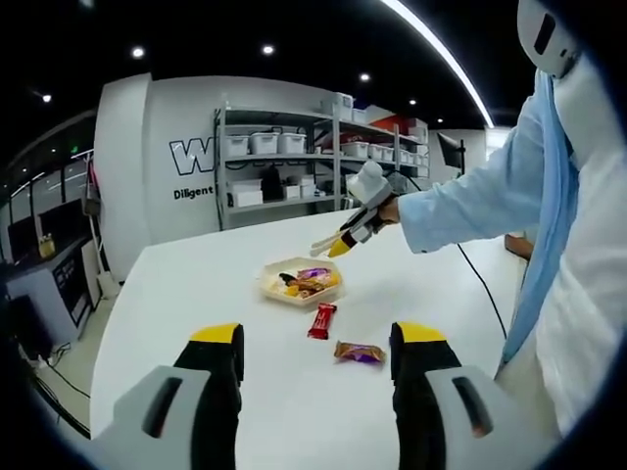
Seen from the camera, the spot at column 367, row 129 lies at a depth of 310.3 cm.
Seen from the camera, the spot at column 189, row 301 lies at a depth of 42.9 cm.
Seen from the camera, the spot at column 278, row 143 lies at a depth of 225.2 cm.
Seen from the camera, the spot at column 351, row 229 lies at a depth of 40.6 cm.
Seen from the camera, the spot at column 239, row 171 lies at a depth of 260.9 cm.
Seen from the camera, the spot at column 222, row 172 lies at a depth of 193.2 cm.
